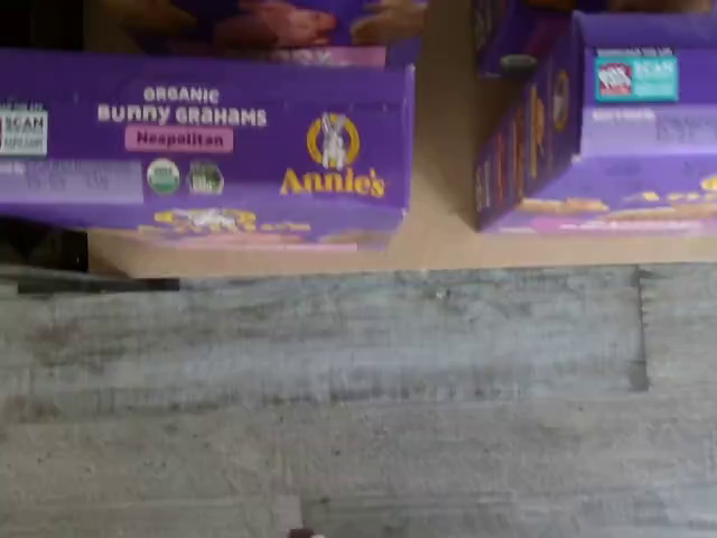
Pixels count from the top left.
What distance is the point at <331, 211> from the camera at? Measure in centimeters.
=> 21.5 centimeters
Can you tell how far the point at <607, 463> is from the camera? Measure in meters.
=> 0.462 meters
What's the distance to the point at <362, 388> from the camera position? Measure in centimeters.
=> 46.8 centimeters
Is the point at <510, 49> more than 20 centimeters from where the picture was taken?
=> yes
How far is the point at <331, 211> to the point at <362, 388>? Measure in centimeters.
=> 27.1 centimeters
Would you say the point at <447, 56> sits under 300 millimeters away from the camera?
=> no
